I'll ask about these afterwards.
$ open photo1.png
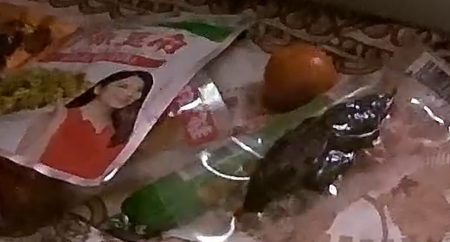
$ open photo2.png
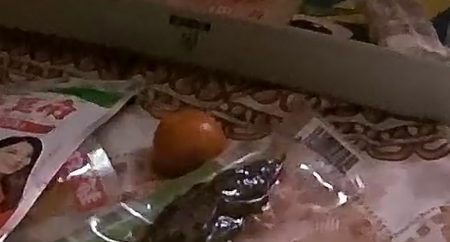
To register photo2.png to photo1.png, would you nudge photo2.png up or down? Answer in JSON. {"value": "up"}
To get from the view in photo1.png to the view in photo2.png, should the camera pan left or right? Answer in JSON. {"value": "right"}
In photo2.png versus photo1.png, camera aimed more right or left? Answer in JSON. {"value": "right"}
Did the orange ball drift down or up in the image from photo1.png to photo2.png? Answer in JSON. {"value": "down"}
